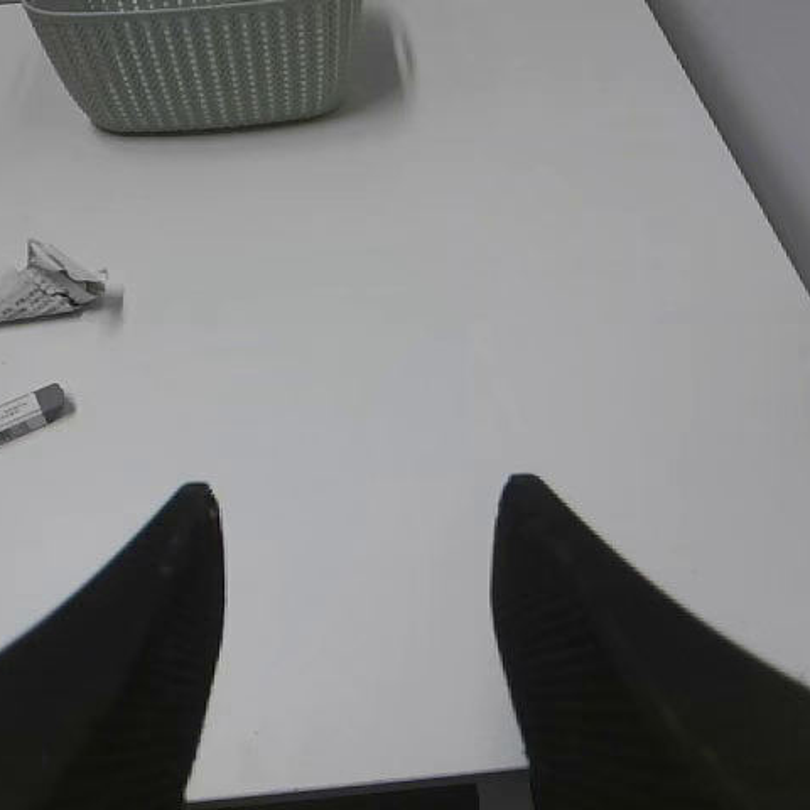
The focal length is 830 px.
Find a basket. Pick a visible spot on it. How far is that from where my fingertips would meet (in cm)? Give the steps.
Where the fingertips would meet: pixel (361, 546), depth ≈ 12.1 cm
Basket: pixel (151, 66), depth ≈ 48.9 cm
Forward = object depth − fingertip depth = 48.9 − 12.1 = 36.8 cm
Right of the fingertips ≈ -12.7 cm
Down from the fingertips ≈ -20.6 cm
Total distance = √(forward² + right² + down²) = √(36.8² + (-12.7)² + (-20.6)²) = 44.0 cm
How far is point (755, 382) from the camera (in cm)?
40.8
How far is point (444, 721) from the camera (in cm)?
31.6
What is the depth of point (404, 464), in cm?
38.3
